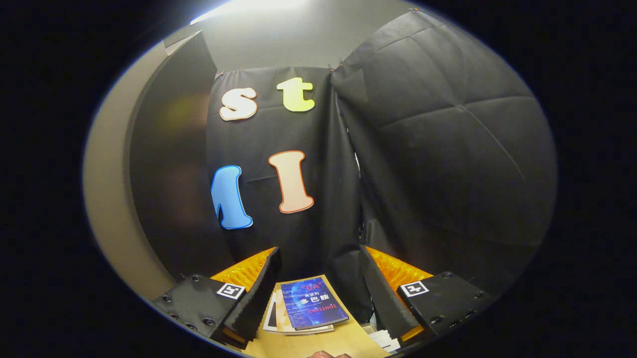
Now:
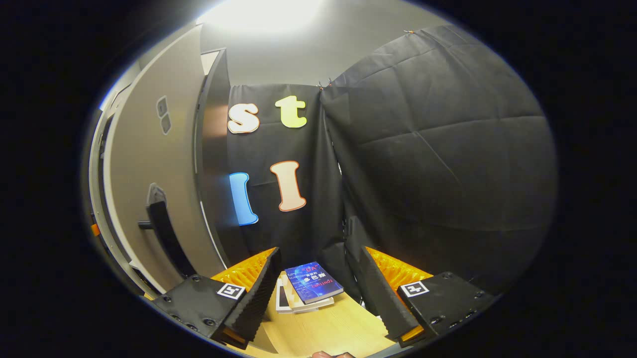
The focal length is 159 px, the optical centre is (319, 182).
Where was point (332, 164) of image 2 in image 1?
[348, 155]
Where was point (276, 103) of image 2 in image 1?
[278, 86]
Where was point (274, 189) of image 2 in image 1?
[274, 185]
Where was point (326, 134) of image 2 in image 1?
[340, 120]
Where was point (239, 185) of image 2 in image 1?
[229, 180]
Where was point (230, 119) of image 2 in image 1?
[222, 105]
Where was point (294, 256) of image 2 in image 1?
[297, 266]
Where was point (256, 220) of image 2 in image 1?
[249, 223]
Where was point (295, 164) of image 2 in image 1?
[300, 154]
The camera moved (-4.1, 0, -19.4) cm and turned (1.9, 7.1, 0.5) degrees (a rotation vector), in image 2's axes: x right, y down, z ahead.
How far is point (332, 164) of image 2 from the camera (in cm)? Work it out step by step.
In image 1: (348, 155)
Lens distortion: small
Without the rotation = (348, 155) rotated by (-1.9, -7.1, -0.5) degrees = (328, 161)
Disparity in x = 328 − 332 = -4 px, too small to triangulate
Estimated depth ≈ 98.8 cm
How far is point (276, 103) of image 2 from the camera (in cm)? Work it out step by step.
In image 1: (278, 86)
Lens distortion: too large to triangulate
Estimated depth ≈ 89.5 cm
